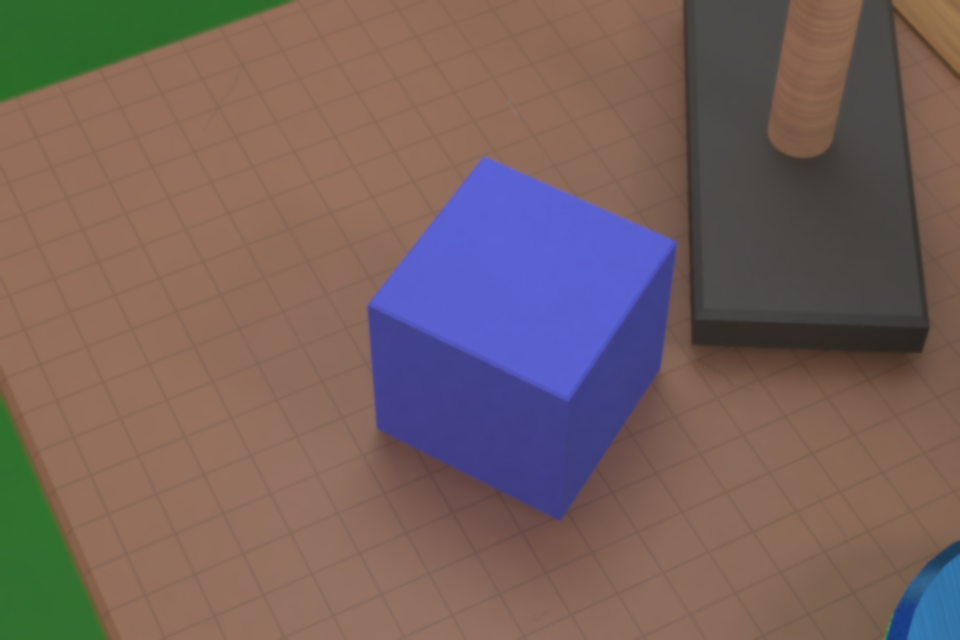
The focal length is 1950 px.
closer one? the point at column 548, row 489 / the point at column 278, row 152
The point at column 548, row 489

i need the depth for the cube seen at column 520, row 335
Round it. Spell it out.
Forty-four centimetres

Kindly provide the distance between the point at column 529, row 497 and the cube seen at column 520, row 335. Round it. Spell it out.
Five centimetres

what depth is the point at column 693, row 245 at
Round it. Spell it out.
Fifty centimetres

Quick check: how far is the point at column 278, row 152 from the point at column 548, row 489? Round it. Spell it out.
Fourteen centimetres

Report the depth value at the point at column 661, row 377. Round it. Spell it out.
Fifty centimetres

What depth would a depth sensor at the camera report for the point at column 733, row 132? Round it. Spell it out.
Fifty-two centimetres

What is the distance between the camera and the point at column 716, row 143? Round it. Spell it out.
Fifty-two centimetres

